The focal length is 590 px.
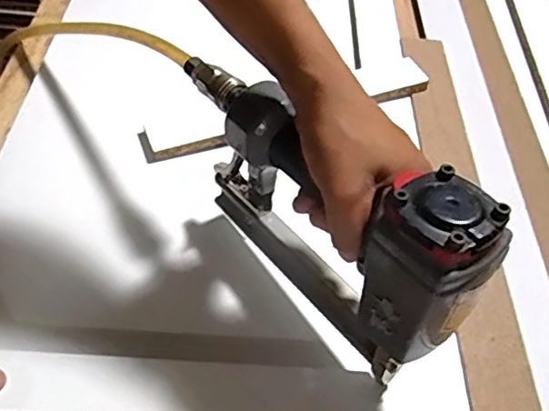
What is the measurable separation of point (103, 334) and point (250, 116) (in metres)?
0.196

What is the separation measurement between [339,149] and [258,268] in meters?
0.199

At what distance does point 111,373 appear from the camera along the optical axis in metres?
0.411

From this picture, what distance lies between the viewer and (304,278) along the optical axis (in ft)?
1.433

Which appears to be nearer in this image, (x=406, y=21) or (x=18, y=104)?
(x=18, y=104)

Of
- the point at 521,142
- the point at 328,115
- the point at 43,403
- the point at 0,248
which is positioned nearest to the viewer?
the point at 328,115

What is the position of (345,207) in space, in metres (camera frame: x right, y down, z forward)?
(0.039, 0.001, 0.321)

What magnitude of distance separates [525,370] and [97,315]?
324mm

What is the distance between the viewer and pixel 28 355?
1.345ft

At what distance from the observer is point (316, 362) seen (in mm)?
433

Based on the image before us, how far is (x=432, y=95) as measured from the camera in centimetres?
63.2

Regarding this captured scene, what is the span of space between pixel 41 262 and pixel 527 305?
39.8 cm

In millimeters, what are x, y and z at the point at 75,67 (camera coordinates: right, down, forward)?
(-289, -200, 854)

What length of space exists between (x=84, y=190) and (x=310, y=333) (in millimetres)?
244

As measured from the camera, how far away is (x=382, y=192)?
1.069ft

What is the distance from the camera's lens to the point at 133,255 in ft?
1.614

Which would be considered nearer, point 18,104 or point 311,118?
point 311,118

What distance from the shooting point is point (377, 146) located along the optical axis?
0.328 metres

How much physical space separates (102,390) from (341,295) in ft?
0.580

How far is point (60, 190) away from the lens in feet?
1.755

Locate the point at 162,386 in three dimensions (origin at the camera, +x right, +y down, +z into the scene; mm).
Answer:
(-78, 127, 410)

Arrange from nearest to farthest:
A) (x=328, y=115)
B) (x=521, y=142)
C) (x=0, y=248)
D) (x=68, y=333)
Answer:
(x=328, y=115), (x=68, y=333), (x=0, y=248), (x=521, y=142)

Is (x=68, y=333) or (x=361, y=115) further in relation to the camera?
(x=68, y=333)
